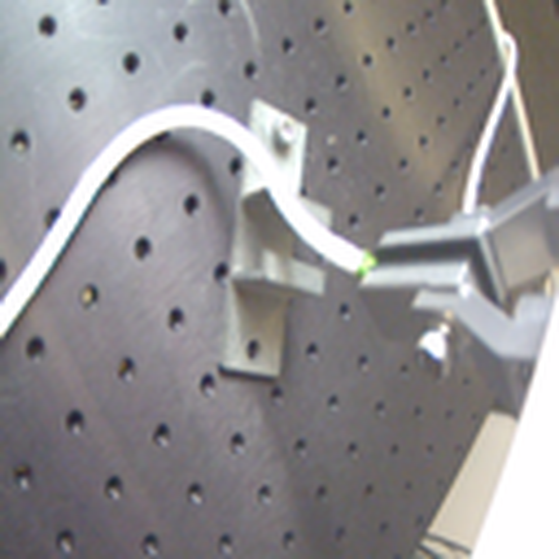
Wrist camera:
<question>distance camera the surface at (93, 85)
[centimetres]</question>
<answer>About 15.5 cm</answer>
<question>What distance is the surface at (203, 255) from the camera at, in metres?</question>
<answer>About 0.183 m</answer>
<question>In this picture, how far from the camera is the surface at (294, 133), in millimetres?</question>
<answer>About 198 mm</answer>
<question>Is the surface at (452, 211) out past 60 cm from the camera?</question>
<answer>No</answer>
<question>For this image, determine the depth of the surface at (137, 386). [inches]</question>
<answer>About 6.5 in</answer>
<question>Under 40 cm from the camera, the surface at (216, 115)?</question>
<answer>Yes</answer>
